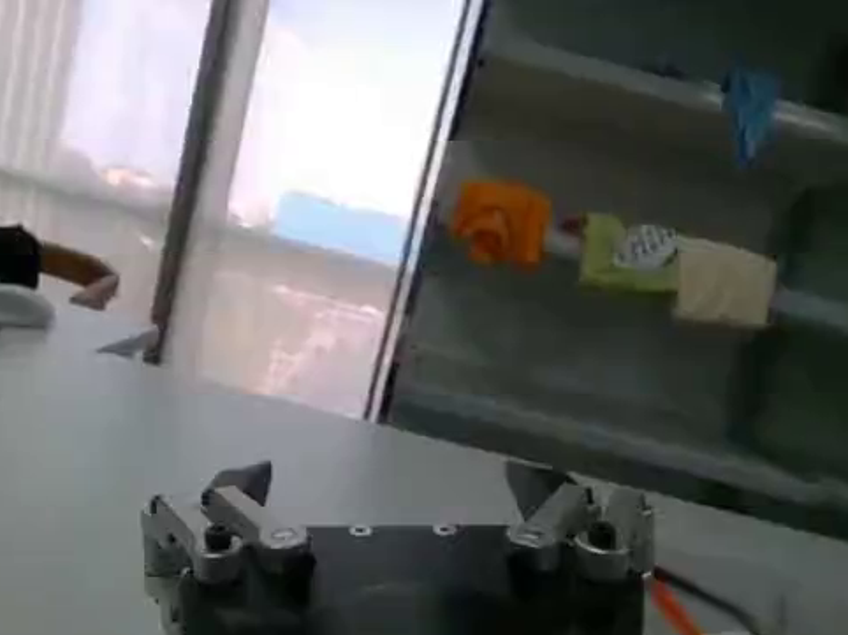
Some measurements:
(1) Ignore everything else; how wide is the cloth at (729, 277), in metres?
Solution: 0.195 m
